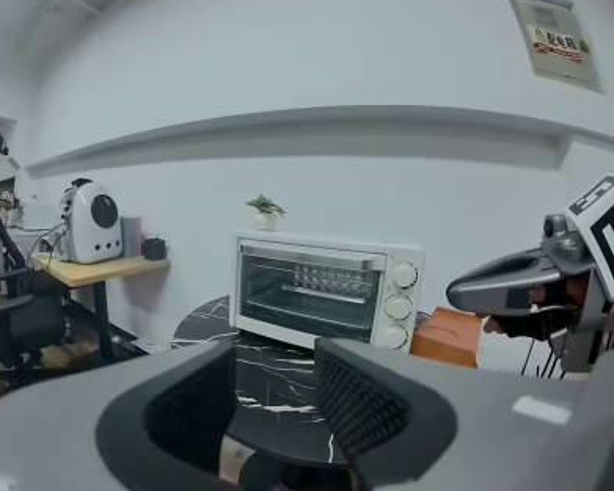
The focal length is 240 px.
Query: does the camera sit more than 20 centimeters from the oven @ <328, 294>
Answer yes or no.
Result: Yes
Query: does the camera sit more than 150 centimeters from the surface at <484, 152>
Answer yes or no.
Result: No
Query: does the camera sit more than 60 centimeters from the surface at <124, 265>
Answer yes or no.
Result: Yes
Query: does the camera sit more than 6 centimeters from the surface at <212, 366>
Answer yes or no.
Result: Yes
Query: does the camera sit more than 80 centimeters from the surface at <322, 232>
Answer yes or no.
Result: Yes
